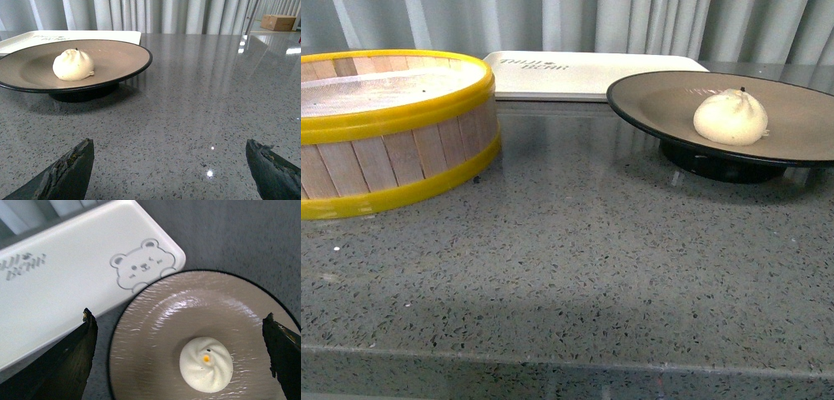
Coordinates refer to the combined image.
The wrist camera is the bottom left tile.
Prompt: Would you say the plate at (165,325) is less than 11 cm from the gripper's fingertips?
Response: No.

